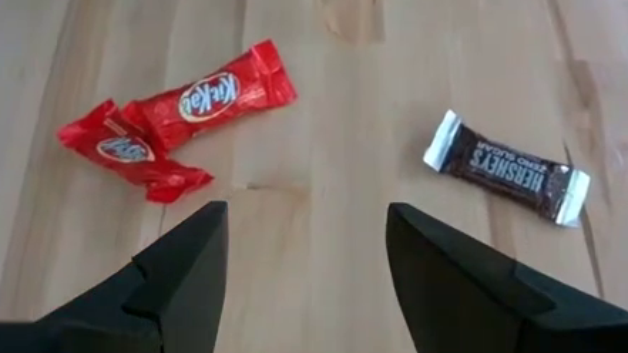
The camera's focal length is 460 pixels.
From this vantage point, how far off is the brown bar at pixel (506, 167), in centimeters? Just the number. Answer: 23.7
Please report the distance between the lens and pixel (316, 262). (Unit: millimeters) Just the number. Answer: 231
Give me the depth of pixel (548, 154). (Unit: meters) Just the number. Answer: 0.248
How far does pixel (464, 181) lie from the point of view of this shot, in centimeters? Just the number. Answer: 24.4
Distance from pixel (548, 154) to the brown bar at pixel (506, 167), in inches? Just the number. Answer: 1.1
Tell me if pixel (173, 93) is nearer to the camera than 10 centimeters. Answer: No
